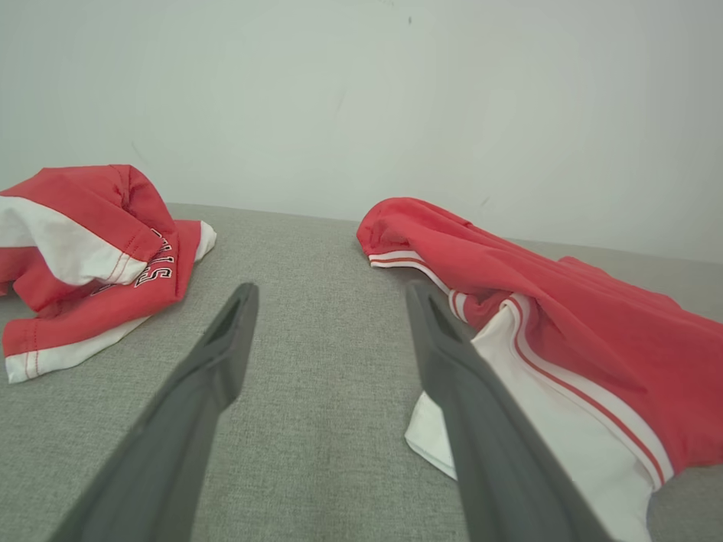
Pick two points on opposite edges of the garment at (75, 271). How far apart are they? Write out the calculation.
True size ~ 12.6 cm
Edge pixels: (18, 184), (119, 339)
Size in the image = sqrt((119 - 18)**2 + (339 - 184)**2) = 185 px
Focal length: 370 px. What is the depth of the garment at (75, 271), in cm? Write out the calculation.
Depth = focal length * true size / size in the image = 370 * 12.6 / 185 = 25.2 cm
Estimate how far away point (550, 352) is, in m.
0.255
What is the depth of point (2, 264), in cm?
24.3
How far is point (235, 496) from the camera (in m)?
0.182
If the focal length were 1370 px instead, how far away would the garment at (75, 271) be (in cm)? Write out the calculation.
Depth = focal length * true size / size in the image = 1370 * 12.6 / 185 = 93.3 cm
